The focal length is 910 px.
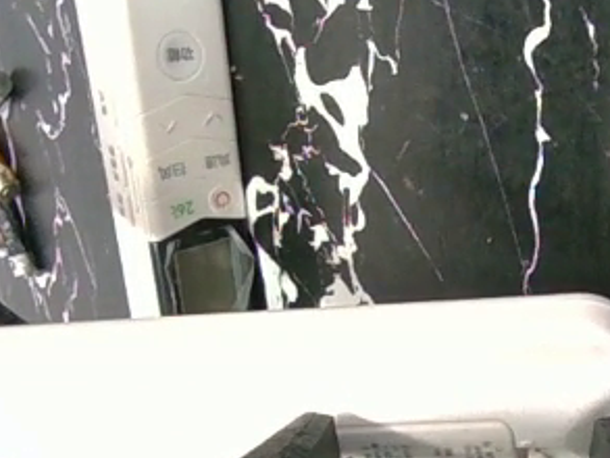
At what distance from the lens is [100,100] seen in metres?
0.25

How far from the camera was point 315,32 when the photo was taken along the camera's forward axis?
8.58 inches

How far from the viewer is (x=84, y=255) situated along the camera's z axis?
379 mm

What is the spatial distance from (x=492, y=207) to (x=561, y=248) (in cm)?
1.9

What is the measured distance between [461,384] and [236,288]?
0.439 feet

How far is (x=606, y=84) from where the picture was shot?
0.499 feet

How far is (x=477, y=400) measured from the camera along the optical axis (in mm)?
141

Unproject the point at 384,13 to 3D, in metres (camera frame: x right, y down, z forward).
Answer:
(0.018, -0.045, 0.197)

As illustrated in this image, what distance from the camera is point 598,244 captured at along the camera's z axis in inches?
6.36

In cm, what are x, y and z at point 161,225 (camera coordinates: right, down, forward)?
(-3.6, 0.0, 25.0)

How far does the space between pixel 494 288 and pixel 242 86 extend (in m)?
0.10

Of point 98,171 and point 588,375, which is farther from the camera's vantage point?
point 98,171

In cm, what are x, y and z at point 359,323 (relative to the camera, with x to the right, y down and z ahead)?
(0.9, 1.6, 15.3)

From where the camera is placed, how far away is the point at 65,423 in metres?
0.17

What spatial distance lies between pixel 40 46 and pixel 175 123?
0.422ft

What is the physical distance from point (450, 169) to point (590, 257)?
3.9 centimetres

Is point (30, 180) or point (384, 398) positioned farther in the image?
point (30, 180)

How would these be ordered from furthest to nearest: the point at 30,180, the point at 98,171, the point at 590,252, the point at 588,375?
the point at 30,180, the point at 98,171, the point at 590,252, the point at 588,375

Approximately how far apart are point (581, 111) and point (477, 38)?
0.03 meters

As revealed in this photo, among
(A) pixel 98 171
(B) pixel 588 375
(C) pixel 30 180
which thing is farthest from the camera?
(C) pixel 30 180

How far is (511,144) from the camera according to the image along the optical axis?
175 millimetres

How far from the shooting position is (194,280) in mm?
260
